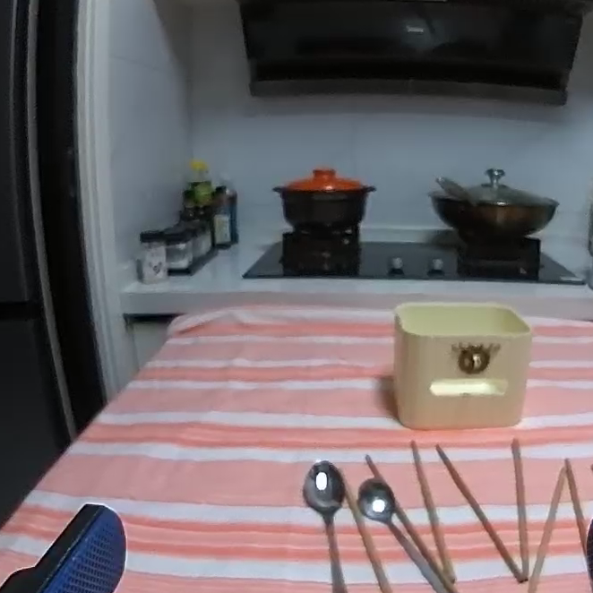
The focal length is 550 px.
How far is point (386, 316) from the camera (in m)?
1.05
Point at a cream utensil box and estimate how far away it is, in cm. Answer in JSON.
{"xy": [459, 369], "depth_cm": 65.1}
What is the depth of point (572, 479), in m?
0.57
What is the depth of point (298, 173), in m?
1.56
